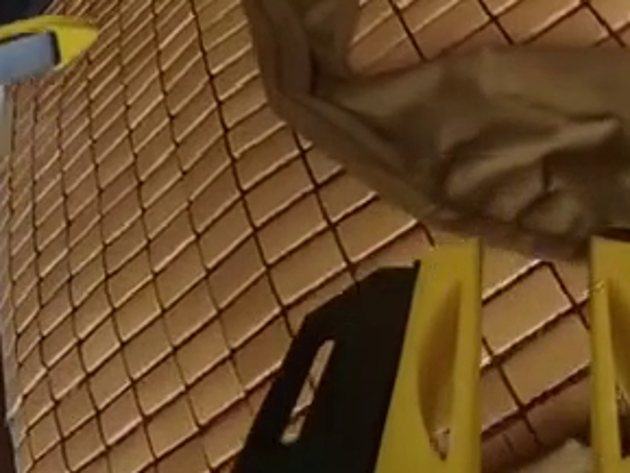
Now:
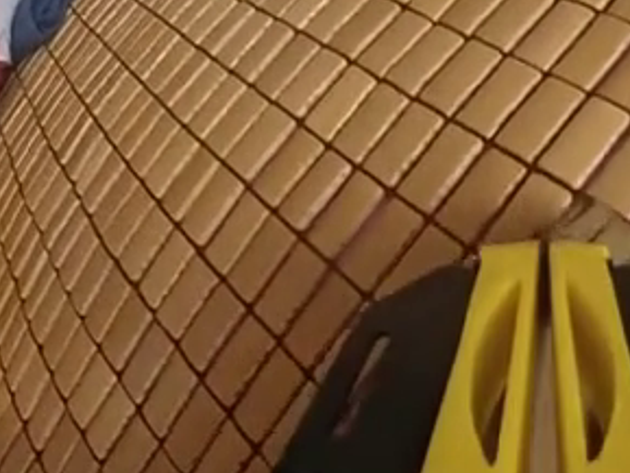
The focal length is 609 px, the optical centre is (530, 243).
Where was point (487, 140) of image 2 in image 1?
out of view
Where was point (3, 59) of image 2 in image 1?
out of view
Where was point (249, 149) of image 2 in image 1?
out of view
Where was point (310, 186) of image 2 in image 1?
out of view
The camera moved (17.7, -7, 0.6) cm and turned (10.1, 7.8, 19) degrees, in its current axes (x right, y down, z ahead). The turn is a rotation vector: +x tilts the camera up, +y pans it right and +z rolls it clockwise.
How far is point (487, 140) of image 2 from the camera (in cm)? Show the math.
Match in image 1: out of view, so can't triangulate
Estimated depth ≈ 24.5 cm
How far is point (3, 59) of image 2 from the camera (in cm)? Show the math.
Match in image 1: out of view, so can't triangulate
Estimated depth ≈ 37.7 cm
